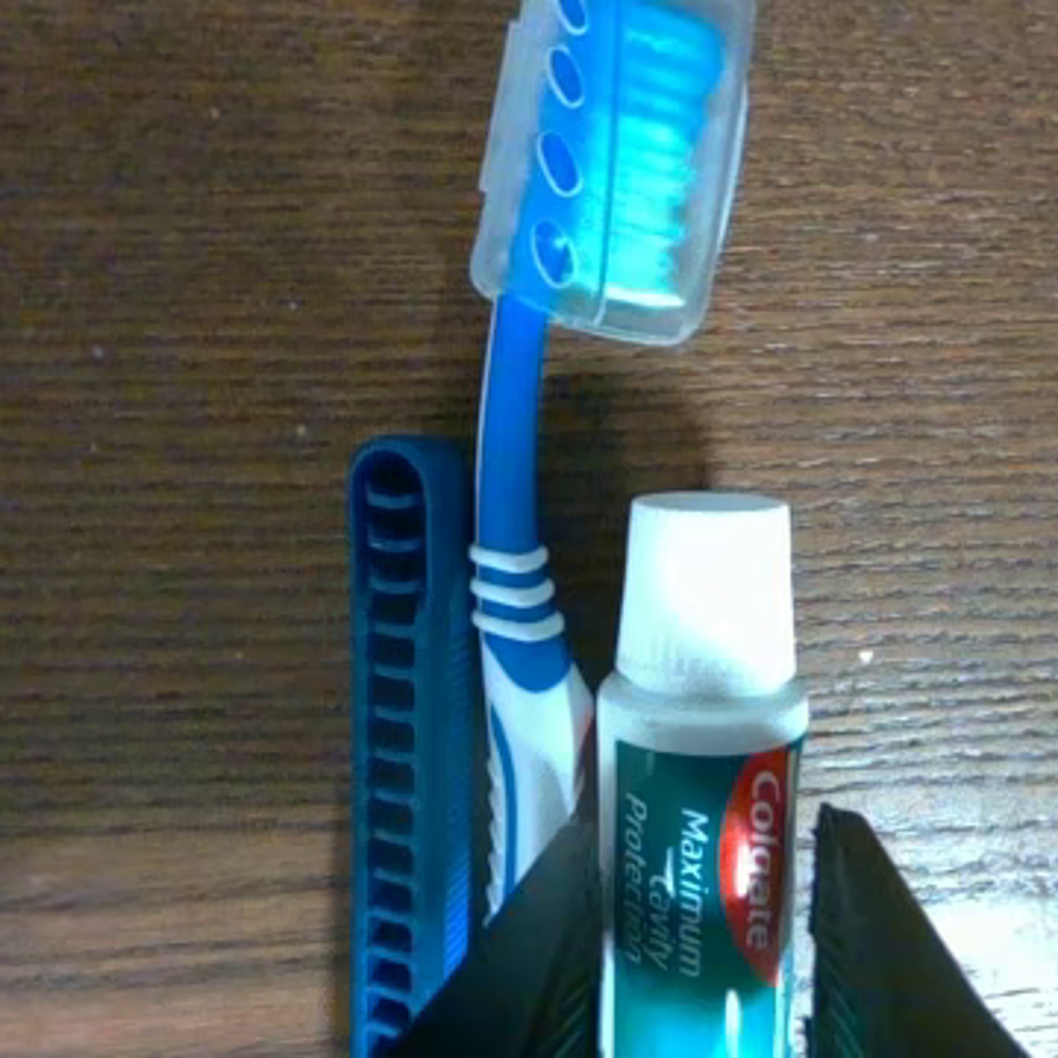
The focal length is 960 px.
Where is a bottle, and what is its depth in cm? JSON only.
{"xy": [700, 718], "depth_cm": 8.5}
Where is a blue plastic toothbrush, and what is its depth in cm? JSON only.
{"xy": [615, 121], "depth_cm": 8.9}
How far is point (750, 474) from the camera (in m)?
0.111
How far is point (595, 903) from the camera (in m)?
0.087
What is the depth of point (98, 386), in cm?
10.0
